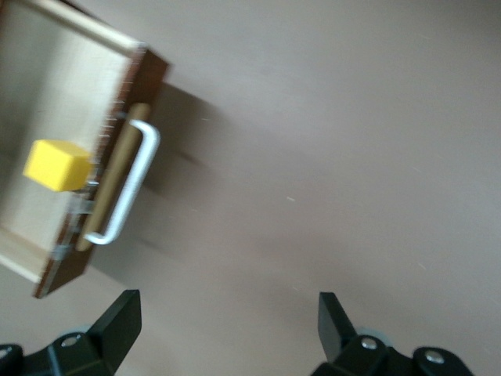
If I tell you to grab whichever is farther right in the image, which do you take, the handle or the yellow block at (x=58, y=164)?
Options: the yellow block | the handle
the handle
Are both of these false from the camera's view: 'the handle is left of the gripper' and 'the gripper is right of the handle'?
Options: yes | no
no
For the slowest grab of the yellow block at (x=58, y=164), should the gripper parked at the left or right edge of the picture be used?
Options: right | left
right
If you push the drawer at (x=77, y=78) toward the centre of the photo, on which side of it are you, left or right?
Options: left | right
left
